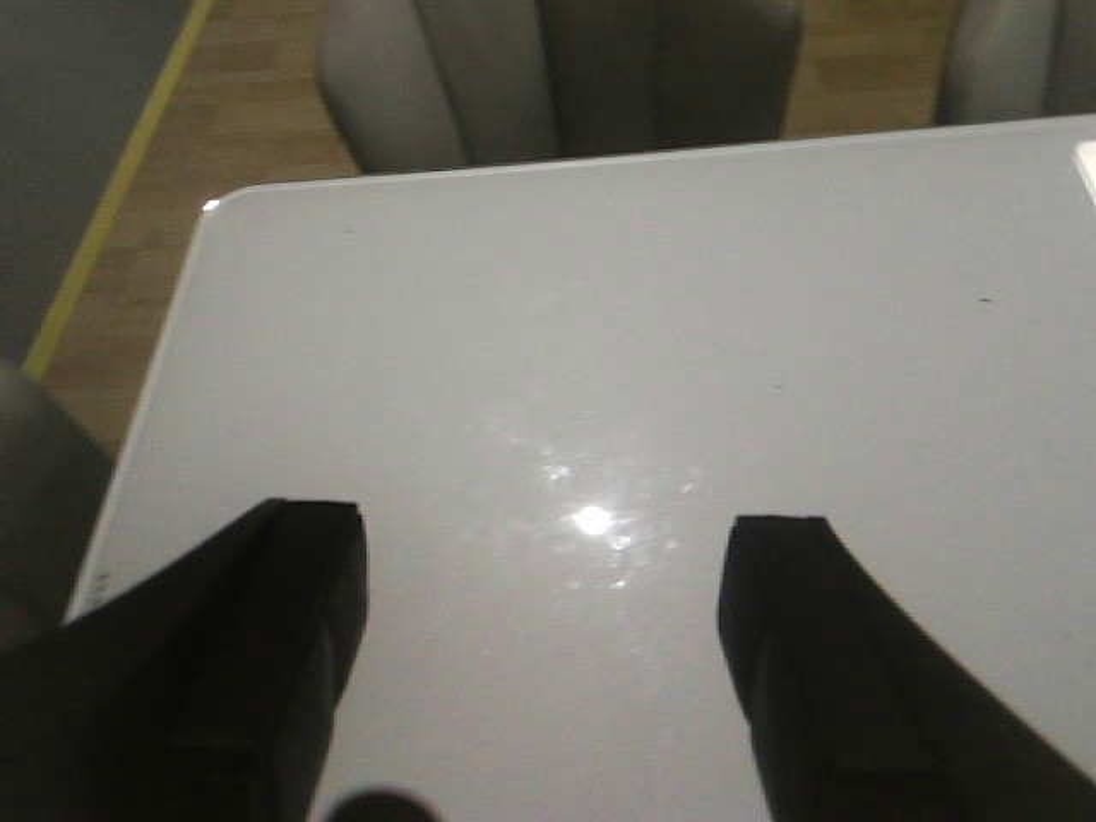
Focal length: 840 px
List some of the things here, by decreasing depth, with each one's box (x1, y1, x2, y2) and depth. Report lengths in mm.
1. gray chair: [319, 0, 800, 171], 901 mm
2. gray chair: [937, 0, 1096, 125], 761 mm

